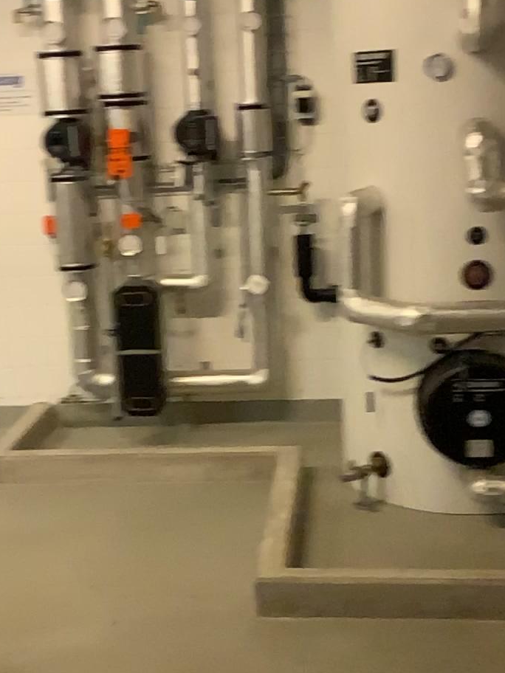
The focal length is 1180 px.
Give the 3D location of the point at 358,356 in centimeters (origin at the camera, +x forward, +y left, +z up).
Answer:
(454, -41, -8)

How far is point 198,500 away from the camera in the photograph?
466 cm

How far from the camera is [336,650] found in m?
3.40

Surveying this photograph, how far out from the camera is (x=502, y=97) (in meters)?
4.11

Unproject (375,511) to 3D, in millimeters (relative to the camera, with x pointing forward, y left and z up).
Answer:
(4379, -453, -649)

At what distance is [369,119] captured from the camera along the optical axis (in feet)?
13.8

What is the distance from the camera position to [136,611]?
3.71 meters

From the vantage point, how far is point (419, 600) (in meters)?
3.58

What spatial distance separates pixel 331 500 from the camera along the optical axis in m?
4.47

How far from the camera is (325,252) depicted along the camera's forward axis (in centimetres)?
440

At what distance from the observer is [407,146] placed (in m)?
4.20
